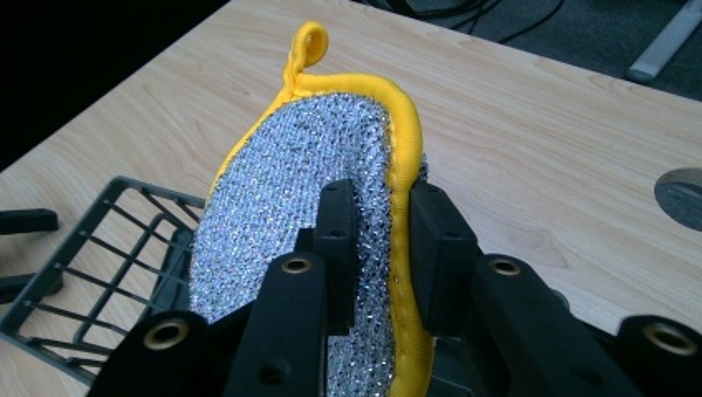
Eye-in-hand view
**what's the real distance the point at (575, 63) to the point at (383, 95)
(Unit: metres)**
1.324 meters

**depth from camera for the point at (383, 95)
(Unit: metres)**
0.117 meters

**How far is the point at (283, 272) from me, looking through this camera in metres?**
0.069 meters

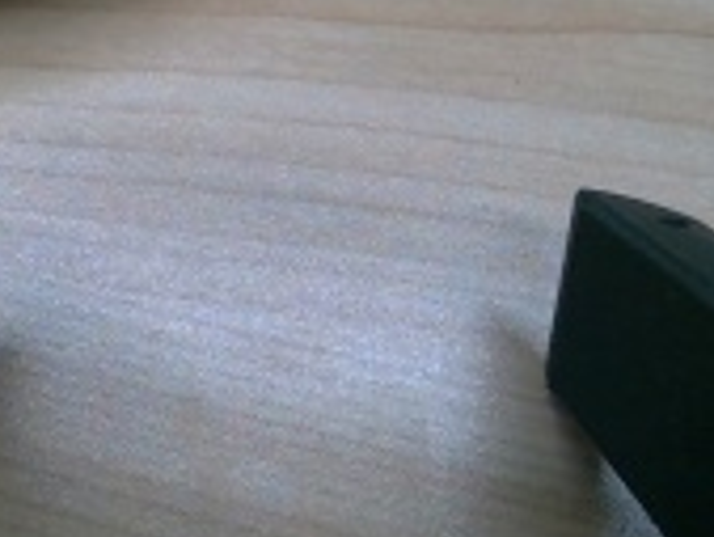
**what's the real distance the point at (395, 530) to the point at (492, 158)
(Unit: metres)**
0.052 meters

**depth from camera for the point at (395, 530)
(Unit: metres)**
0.108 meters

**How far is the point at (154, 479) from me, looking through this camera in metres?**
0.105 meters

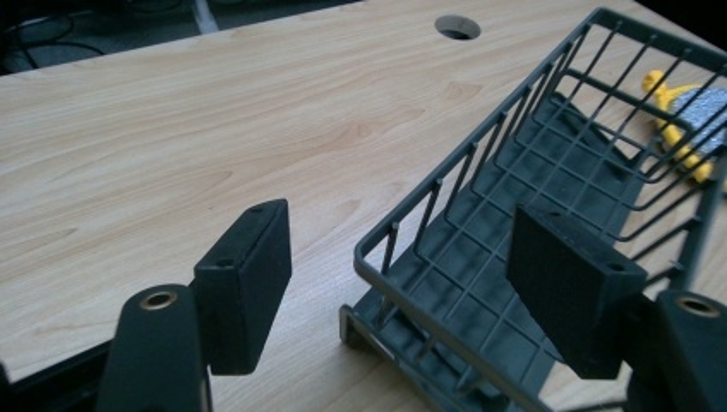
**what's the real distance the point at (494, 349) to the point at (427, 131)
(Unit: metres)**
0.172 meters

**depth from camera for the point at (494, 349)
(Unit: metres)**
0.198 meters

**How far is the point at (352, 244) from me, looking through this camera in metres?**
0.237 meters

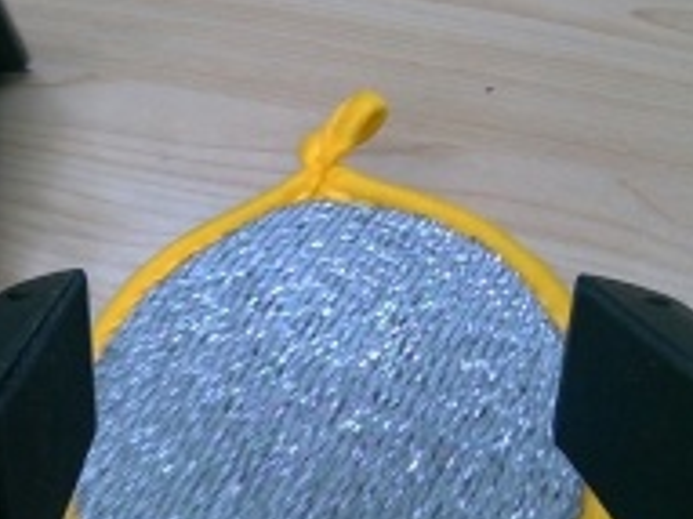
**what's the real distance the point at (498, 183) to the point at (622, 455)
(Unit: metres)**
0.136 meters

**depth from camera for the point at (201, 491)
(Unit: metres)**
0.150 meters

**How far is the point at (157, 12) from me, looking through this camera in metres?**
0.256 meters

